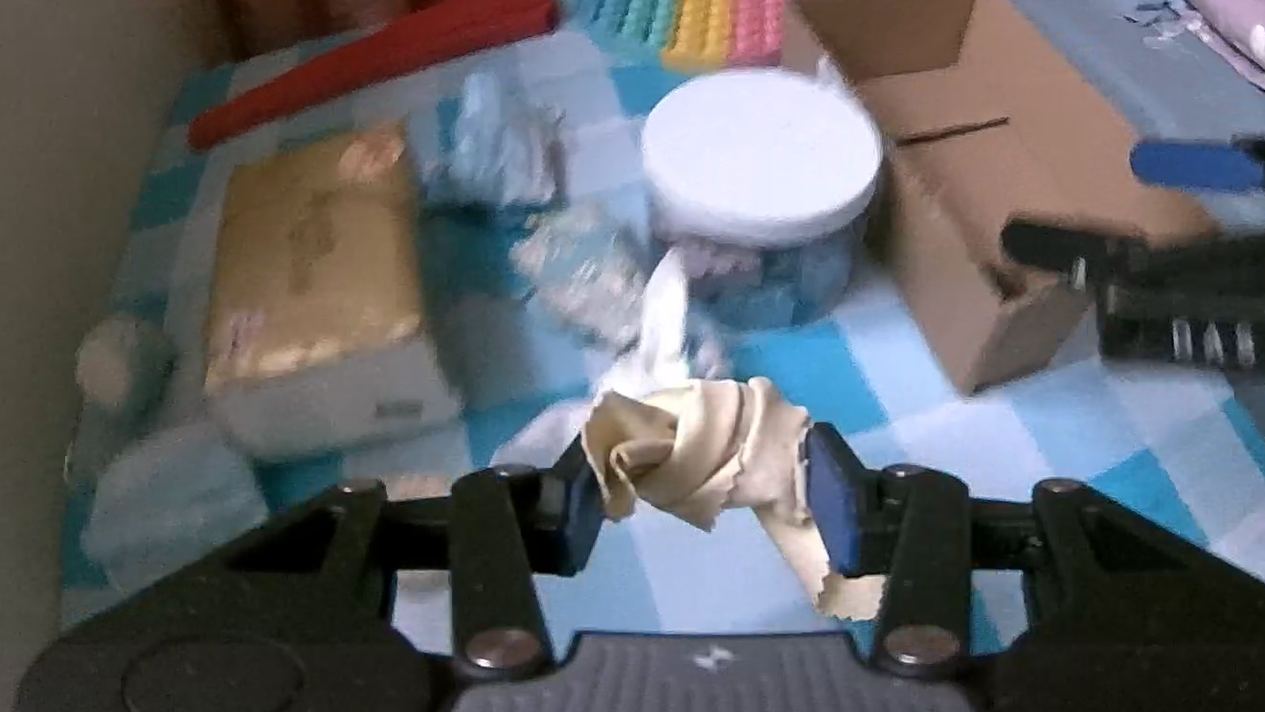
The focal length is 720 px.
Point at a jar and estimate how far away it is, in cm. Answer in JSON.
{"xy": [759, 167], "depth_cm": 27.3}
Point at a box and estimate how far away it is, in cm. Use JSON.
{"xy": [318, 344], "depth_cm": 22.0}
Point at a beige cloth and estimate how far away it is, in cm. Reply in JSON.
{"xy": [701, 447], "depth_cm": 13.4}
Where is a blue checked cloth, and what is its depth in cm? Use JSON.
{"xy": [1163, 439], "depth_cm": 26.9}
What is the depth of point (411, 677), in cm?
5.1
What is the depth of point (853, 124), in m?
0.292
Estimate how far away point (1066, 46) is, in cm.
75.8
